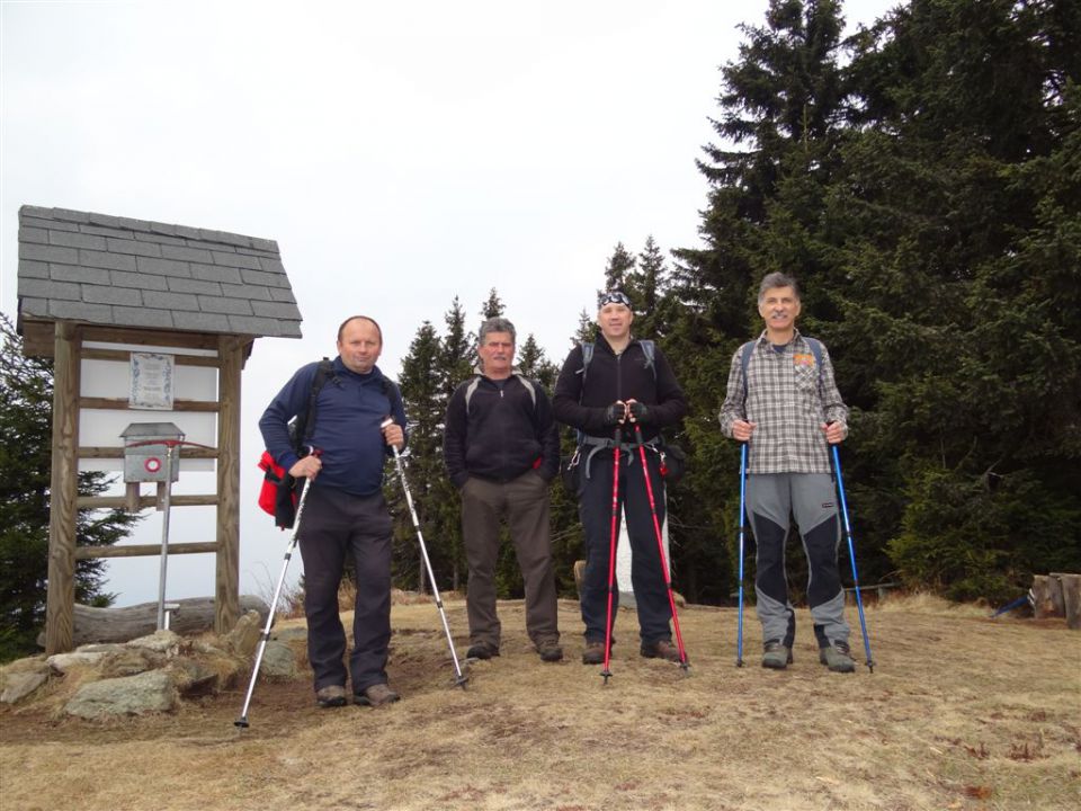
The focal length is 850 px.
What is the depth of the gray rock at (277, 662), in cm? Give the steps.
Endpoints: (277, 640), (277, 680)
Real size ≈ 30.7 cm
Apparent size = 680 − 640 = 40 px
Depth = focal length × real size / apparent size = 850 × 30.7 / 40 = 652.4 cm
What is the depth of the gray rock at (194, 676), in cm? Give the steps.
Endpoints: (171, 676), (219, 676)
Real size ≈ 33.5 cm
Apparent size = 219 − 171 = 48 px
Depth = focal length × real size / apparent size = 850 × 33.5 / 48 = 593.2 cm
